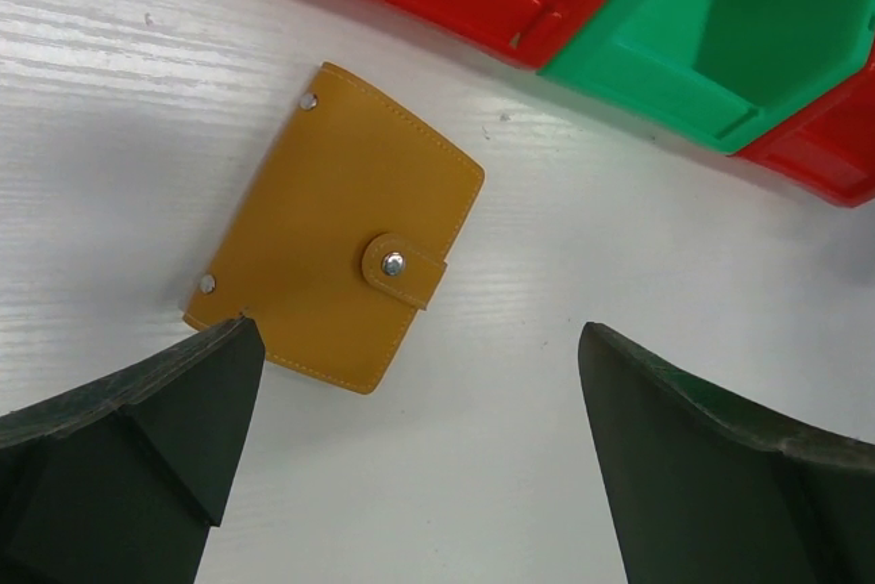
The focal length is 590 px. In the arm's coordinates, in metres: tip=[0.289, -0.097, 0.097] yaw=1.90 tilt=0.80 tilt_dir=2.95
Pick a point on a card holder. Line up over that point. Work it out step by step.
Card holder: pixel (339, 246)
Where the gripper would land: (331, 272)
Offset right in the picture ~ 0.003 m
Offset up in the picture ~ 0.009 m
Picture right, in the arm's axes = (cos(yaw), sin(yaw)) = (cos(1.90), sin(1.90)) = (-0.323, 0.946)
Picture up, in the arm's axes = (-sin(yaw), cos(yaw)) = (-0.946, -0.323)
Move = offset right * picture right + offset up * picture up = 0.003 * (-0.323, 0.946) + 0.009 * (-0.946, -0.323) = (-0.009, 0.000) m
Target = tip + move = (0.289, -0.097) + (-0.009, 0.000) = (0.280, -0.097) m
Length of the move = sqrt((-0.009)**2 + 0.000**2) = 0.009 m
Lined up before moving (within 0.02 m)? 0.009 < 0.02, so yes
